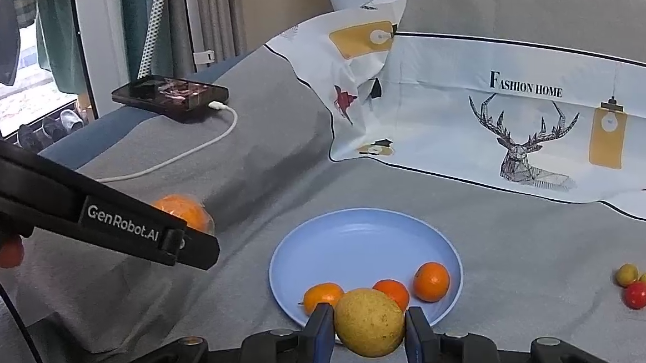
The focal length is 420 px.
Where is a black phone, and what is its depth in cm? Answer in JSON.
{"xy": [175, 98], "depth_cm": 43.0}
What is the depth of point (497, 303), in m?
0.410
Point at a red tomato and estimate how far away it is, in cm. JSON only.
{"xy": [635, 296], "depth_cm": 38.4}
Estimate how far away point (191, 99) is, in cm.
42.7
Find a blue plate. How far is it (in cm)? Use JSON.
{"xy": [351, 248], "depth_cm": 46.9}
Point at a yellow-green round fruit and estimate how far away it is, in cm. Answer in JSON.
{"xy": [370, 326], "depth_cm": 13.1}
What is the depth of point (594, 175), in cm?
60.1
